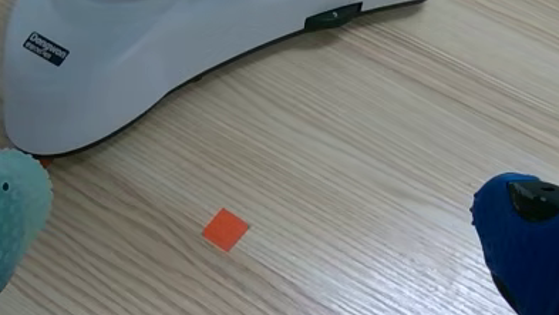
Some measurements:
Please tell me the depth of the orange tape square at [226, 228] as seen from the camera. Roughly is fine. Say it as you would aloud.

three hundred five millimetres

